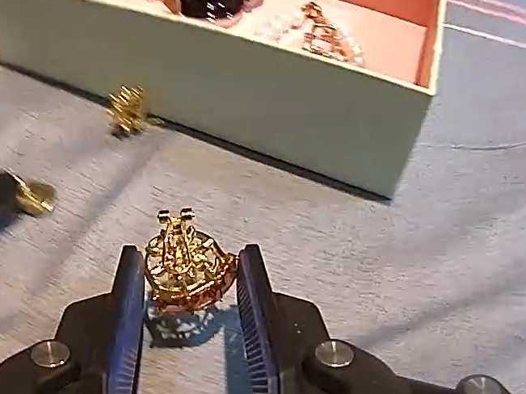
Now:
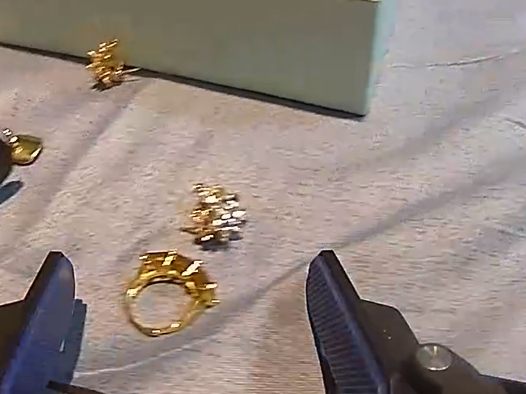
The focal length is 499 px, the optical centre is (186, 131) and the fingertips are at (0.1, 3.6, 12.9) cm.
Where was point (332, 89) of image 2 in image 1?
[364, 170]
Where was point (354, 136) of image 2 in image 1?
[383, 222]
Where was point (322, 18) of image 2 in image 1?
[372, 104]
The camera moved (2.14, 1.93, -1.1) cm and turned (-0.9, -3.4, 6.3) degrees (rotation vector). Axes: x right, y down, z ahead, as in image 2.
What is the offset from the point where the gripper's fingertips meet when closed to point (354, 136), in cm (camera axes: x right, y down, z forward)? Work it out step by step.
Same point in image 1: (383, 222)
Lens distortion: too large to triangulate
Depth by eye ≈ 16.8 cm
Right of the camera ≈ 5.9 cm
Down from the camera ≈ 0.2 cm
Offset = (right, down, depth) − fingertips = (5.9, 0.2, 16.8) − (0.1, 3.6, 12.9) = (5.8, -3.4, 3.9) cm
Would closing now pinch that exact spot? no
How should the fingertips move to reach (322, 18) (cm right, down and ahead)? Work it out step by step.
Same point in image 1: (372, 104)
Lens distortion: small
Without the rotation = (372, 104) rotated by (0.9, 3.4, -6.3) degrees = (402, 73)
Shift in x = 402 − 322 = 80 px
Pixels from centre = 402 − 186 = 216 px
Depth = (focal length × move right − pixels from centre × move ahead) ÷ shift = (499 × 2.14 − 216 × (-1.1)) ÷ 80 = (1067.86 − (-237.6)) ÷ 80 = 1305.46 ÷ 80 = 16.3 cm
Right of the camera ≈ 4.7 cm
Down from the camera ≈ -3.9 cm
Offset = (right, down, depth) − fingertips = (4.7, -3.9, 16.3) − (0.1, 3.6, 12.9) = (4.6, -7.5, 3.4) cm
Would closing now pinch that exact spot? no
